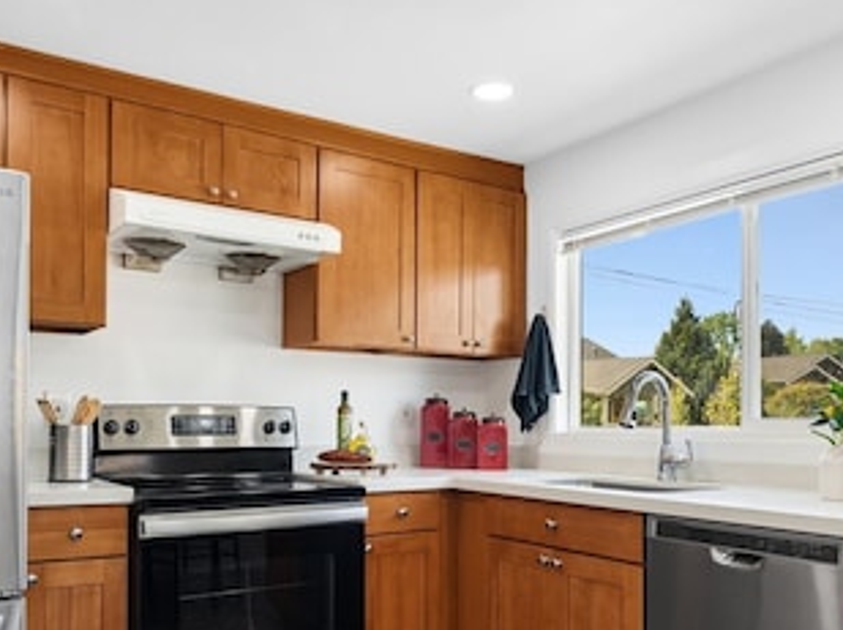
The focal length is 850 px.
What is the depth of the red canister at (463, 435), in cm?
384.8
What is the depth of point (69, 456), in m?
2.887
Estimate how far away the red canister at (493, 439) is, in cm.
384.8
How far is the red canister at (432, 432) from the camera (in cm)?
388.9
